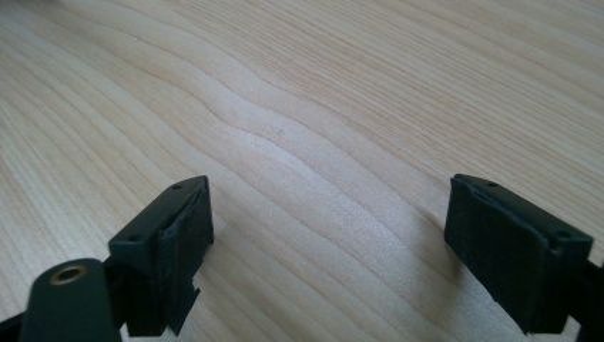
For this image, is the camera closer to pixel 178,198 or not, when compared with pixel 96,163? Yes.
Give the depth of pixel 86,103 relative to the camera. Answer in a sentence. I'd say 13.1 centimetres.
Depth check: which is nearer the camera, pixel 187,39 or pixel 39,218? Tell me briefly. Pixel 39,218, by the look of it.
distance camera pixel 418,274
Tell me briefly. 9.8 centimetres.
Any idea how far pixel 96,163 is from pixel 34,210? Tell me briefly. About 2.4 centimetres, straight-line.
please estimate depth for pixel 34,210
Answer in a sentence. That's 10.7 centimetres.
Pixel 178,198 to pixel 418,274, how far? Tell me briefly. 7.5 centimetres or so.
